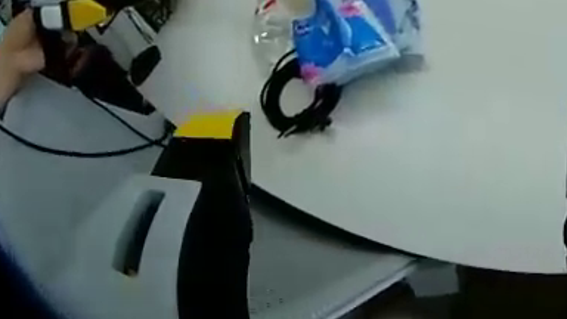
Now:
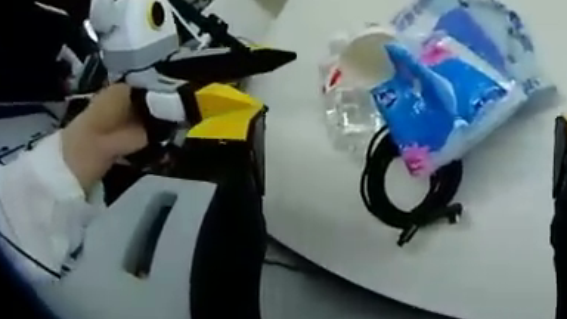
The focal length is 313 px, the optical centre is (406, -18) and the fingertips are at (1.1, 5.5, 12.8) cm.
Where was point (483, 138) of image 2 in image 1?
[362, 73]
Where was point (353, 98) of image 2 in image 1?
[278, 22]
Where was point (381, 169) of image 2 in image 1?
[281, 83]
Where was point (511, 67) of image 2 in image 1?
[398, 35]
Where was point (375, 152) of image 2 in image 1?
[281, 69]
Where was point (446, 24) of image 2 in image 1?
out of view
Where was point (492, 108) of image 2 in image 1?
[373, 54]
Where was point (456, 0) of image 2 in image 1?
out of view
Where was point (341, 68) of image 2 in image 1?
out of view
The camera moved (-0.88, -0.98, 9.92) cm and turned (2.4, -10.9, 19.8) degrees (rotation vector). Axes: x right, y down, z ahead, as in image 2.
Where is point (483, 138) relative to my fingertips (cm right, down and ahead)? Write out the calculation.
Match in image 1: (362, 73)
Lens distortion: too large to triangulate
Depth ≈ 20.7 cm
Right of the camera ≈ 5.7 cm
Down from the camera ≈ 11.6 cm
Offset = (right, down, depth) - fingertips = (5.7, 11.6, 20.7) - (1.1, 5.5, 12.8) = (4.6, 6.1, 7.9) cm
Is that point where the fingertips would close? no
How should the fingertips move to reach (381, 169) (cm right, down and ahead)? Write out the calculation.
Match in image 1: (281, 83)
Lens distortion: too large to triangulate
Depth ≈ 27.5 cm
Right of the camera ≈ -2.5 cm
Down from the camera ≈ 18.9 cm
Offset = (right, down, depth) - fingertips = (-2.5, 18.9, 27.5) - (1.1, 5.5, 12.8) = (-3.6, 13.4, 14.7) cm
Is that point where the fingertips would close? no
